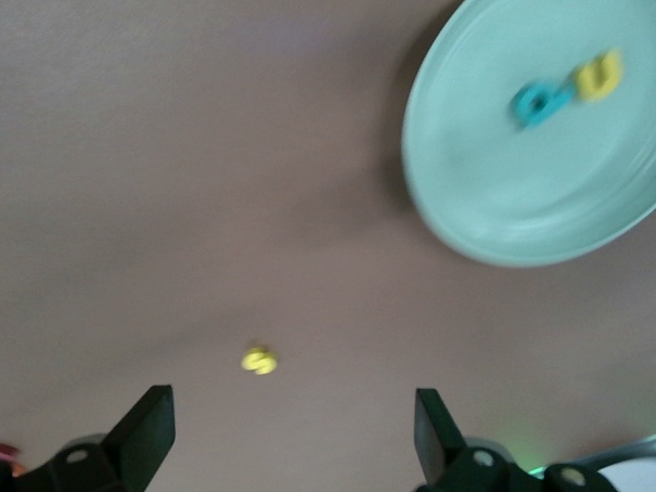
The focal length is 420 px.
How far from the camera would you say the point at (409, 115) is, in millimetres? No need to be exact.
248
which one closer to camera, the point at (368, 467) or the point at (421, 132)?
point at (421, 132)
Say the depth of the point at (433, 229). Measure in millimetres. No need to be exact.
315
